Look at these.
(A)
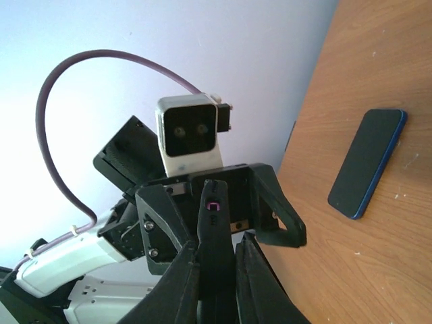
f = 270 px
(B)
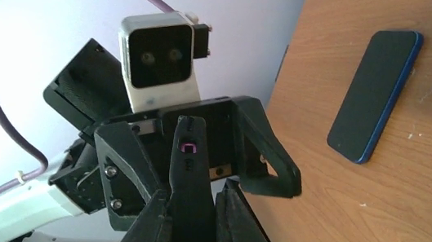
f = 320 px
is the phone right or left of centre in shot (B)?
Right.
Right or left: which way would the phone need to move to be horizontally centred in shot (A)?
Left.
